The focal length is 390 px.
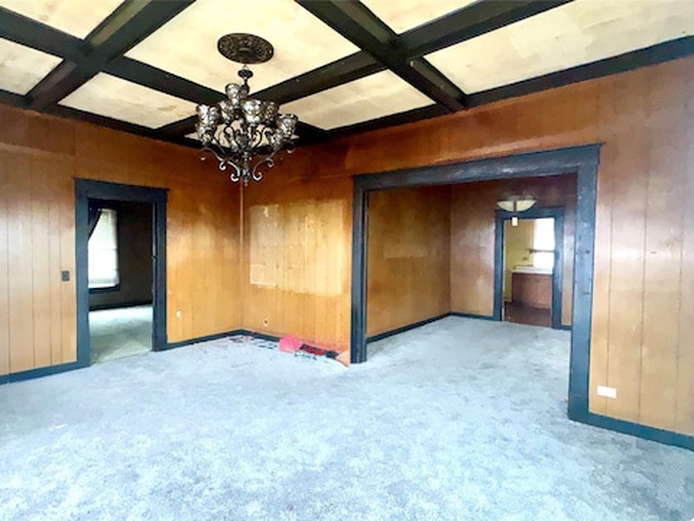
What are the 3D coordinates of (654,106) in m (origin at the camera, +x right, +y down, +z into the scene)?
(2.25, -1.14, 3.10)

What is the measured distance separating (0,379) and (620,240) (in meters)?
5.68

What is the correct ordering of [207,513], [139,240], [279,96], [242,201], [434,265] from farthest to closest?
1. [139,240]
2. [434,265]
3. [242,201]
4. [279,96]
5. [207,513]

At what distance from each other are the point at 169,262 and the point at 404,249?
11.8 ft

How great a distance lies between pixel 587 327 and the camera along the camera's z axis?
3369 mm

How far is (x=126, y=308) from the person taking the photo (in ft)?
28.8

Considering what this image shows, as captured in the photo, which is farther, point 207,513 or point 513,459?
point 513,459

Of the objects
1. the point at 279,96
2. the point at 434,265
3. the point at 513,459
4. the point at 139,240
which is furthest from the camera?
the point at 139,240

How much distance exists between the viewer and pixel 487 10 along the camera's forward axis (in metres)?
2.31

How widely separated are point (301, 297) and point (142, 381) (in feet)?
7.39

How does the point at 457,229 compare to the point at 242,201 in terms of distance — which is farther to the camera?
the point at 457,229

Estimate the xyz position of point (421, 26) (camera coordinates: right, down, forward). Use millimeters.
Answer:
(455, -1454, 2497)

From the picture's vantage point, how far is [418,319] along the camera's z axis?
7023 mm

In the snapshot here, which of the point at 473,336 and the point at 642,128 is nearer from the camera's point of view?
the point at 642,128

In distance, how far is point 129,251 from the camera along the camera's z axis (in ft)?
30.2

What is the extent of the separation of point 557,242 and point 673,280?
4322mm

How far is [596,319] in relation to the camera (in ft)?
11.0

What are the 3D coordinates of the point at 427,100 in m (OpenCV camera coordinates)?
(0.72, -1.47, 3.69)

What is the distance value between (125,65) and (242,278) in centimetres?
368

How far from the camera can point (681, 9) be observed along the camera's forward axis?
2.42 meters

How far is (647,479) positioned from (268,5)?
142 inches

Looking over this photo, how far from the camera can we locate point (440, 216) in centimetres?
771

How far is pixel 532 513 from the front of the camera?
2.17 m
